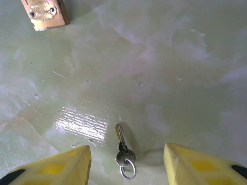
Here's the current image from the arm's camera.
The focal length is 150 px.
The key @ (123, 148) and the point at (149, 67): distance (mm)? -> I'd say 66 mm.
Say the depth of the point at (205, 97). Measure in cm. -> It's roughly 10.7 cm from the lens.
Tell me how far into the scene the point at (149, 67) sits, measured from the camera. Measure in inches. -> It's 4.5 in away.
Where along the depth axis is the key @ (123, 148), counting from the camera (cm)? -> I'd estimate 11.9 cm.
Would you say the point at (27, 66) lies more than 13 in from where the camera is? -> Nope
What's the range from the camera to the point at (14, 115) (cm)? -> 14.3 cm from the camera.
